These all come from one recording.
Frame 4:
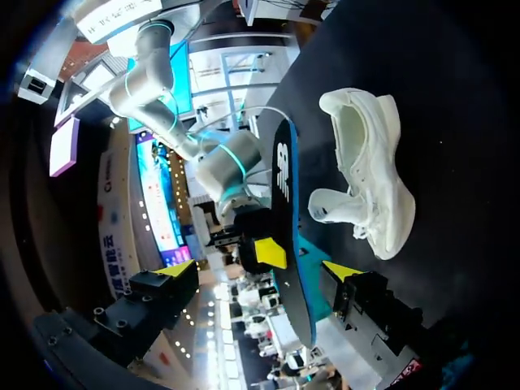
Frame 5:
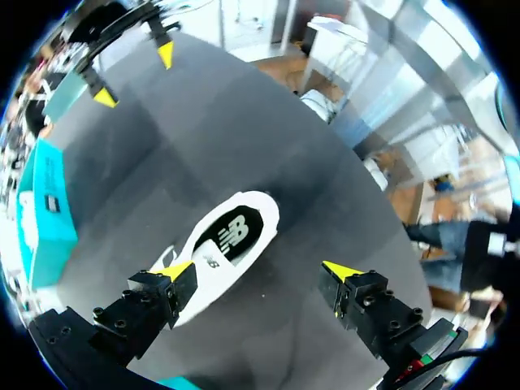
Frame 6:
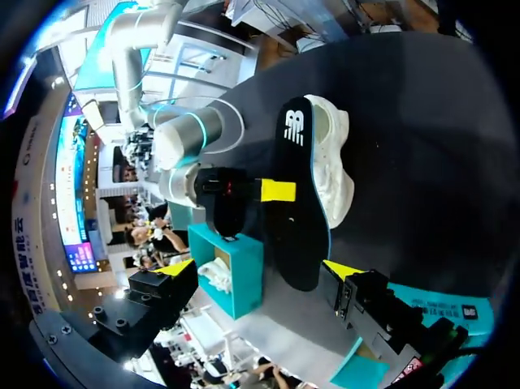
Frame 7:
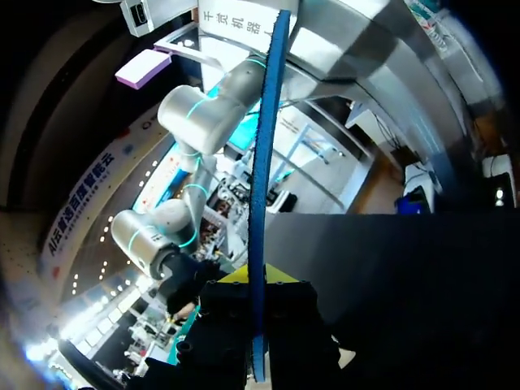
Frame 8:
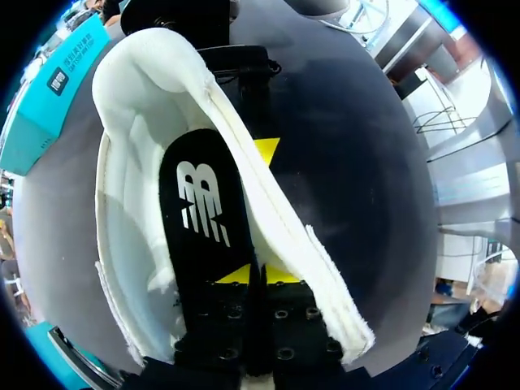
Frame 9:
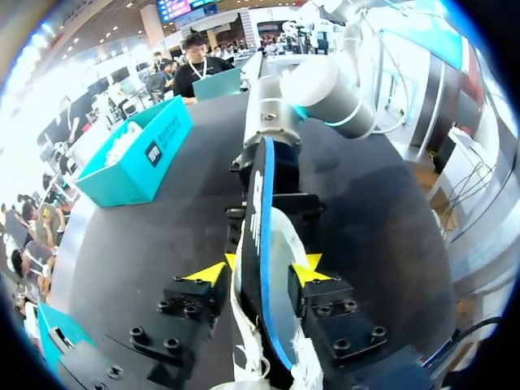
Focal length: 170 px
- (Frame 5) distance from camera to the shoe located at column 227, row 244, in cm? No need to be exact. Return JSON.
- {"answer_cm": 23}
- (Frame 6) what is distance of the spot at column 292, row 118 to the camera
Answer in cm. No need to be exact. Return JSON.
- {"answer_cm": 21}
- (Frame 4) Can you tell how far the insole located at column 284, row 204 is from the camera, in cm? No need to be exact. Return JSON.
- {"answer_cm": 16}
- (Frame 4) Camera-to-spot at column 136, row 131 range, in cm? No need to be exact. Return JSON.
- {"answer_cm": 126}
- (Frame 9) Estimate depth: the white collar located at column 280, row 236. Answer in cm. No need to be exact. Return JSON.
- {"answer_cm": 15}
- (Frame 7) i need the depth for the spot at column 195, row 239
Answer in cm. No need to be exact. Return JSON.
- {"answer_cm": 44}
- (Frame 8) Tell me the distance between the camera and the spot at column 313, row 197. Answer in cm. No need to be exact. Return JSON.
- {"answer_cm": 15}
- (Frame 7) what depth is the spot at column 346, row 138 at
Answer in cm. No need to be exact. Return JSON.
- {"answer_cm": 176}
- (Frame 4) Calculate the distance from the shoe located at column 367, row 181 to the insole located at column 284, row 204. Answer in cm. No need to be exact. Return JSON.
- {"answer_cm": 13}
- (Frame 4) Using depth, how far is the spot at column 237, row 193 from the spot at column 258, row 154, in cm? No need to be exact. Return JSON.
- {"answer_cm": 10}
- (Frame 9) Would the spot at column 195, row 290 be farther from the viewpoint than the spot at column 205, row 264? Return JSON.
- {"answer": false}
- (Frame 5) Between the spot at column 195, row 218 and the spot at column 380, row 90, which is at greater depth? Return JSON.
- {"answer": "spot at column 380, row 90"}
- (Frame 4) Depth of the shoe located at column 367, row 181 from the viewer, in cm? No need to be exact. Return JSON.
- {"answer_cm": 19}
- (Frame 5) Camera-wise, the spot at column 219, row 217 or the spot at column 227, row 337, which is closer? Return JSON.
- {"answer": "spot at column 219, row 217"}
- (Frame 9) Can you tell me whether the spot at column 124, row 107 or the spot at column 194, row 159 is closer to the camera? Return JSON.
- {"answer": "spot at column 194, row 159"}
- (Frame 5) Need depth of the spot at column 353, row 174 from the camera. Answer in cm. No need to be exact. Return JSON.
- {"answer_cm": 33}
